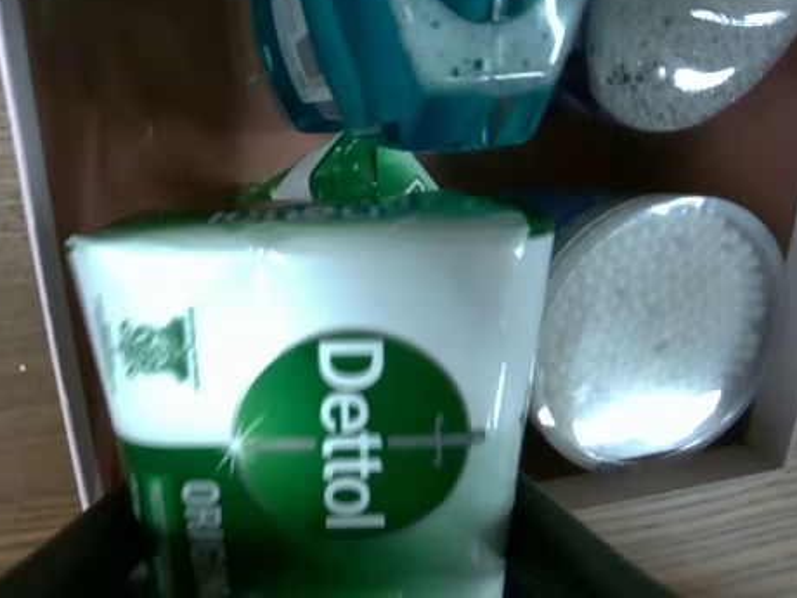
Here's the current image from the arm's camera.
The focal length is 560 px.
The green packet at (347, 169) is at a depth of 11.7 cm.
